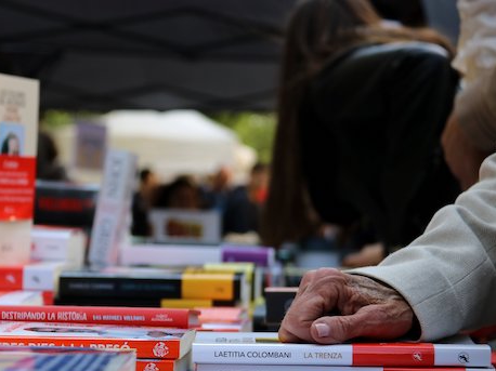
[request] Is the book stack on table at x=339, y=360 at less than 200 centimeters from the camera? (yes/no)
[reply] Yes
